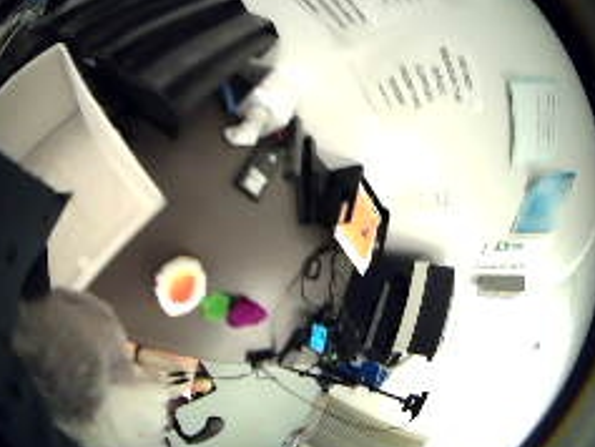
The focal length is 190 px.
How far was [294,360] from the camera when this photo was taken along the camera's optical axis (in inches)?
24.18

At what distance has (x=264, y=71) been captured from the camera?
1.392 feet

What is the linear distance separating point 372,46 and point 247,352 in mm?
841

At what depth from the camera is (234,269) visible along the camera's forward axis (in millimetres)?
462

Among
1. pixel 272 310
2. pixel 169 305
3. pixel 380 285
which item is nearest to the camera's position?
pixel 169 305

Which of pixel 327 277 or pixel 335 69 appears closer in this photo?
pixel 335 69

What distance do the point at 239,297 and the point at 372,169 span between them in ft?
1.97

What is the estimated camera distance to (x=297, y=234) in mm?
621

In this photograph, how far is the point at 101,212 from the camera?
0.12 metres

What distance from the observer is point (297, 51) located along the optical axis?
0.35 m

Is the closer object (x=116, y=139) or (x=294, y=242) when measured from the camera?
(x=116, y=139)

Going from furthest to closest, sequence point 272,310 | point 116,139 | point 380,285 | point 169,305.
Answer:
1. point 380,285
2. point 272,310
3. point 169,305
4. point 116,139

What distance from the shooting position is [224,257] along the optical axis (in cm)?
44.1

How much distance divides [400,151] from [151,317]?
78.7cm

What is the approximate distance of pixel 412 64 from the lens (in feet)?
0.92

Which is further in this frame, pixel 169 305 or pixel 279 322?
pixel 279 322

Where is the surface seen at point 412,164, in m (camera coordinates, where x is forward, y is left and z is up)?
(0.549, -0.377, 0.178)

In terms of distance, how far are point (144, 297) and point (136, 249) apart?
0.10 metres

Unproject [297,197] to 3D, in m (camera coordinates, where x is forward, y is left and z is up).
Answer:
(0.619, -0.001, 0.086)

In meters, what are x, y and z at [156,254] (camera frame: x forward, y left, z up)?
(0.326, 0.288, -0.073)

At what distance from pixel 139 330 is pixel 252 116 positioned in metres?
0.57

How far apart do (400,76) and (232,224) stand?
533 mm

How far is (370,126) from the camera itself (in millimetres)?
491
